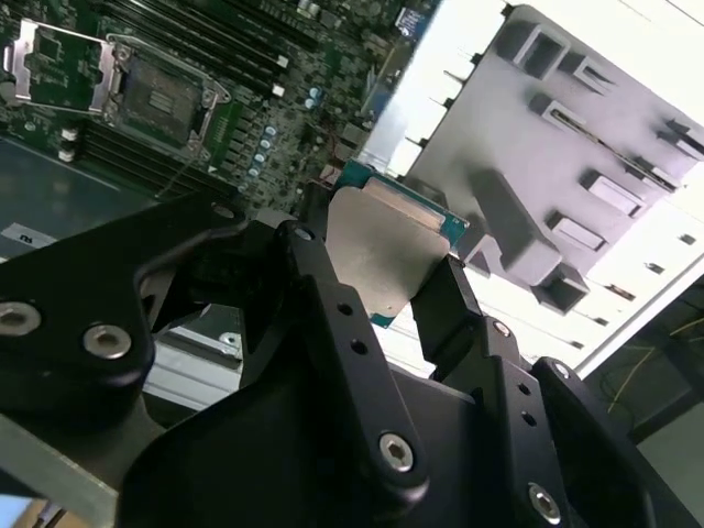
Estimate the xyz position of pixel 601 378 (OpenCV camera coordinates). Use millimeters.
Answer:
(966, 452, 1662)

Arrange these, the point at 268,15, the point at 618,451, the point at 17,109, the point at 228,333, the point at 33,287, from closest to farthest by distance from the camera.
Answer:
the point at 33,287, the point at 618,451, the point at 228,333, the point at 268,15, the point at 17,109

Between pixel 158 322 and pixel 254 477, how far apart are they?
0.049 meters

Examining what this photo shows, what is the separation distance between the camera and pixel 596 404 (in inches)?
4.16

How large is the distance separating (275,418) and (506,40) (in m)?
0.363

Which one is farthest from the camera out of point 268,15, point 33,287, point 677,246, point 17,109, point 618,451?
point 677,246

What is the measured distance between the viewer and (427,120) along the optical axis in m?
0.381

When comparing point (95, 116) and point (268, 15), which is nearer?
point (268, 15)

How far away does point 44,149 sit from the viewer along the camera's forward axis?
389 mm

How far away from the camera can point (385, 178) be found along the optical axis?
5.30 inches

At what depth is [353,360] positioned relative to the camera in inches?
2.89

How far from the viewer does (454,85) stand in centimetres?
36.5

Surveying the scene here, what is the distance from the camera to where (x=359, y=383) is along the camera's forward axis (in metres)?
0.069

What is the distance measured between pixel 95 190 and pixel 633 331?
0.581m

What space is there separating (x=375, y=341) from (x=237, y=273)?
0.040 m

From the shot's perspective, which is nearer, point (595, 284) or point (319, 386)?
point (319, 386)

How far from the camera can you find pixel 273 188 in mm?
402

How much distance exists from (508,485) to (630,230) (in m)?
0.448

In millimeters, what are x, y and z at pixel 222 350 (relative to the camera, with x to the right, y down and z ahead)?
(-89, 62, 305)

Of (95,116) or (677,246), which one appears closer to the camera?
(95,116)

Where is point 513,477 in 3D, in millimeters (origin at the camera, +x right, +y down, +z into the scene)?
(26, 34, 68)

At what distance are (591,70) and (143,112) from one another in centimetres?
36.4

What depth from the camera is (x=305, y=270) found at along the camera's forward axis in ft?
0.312
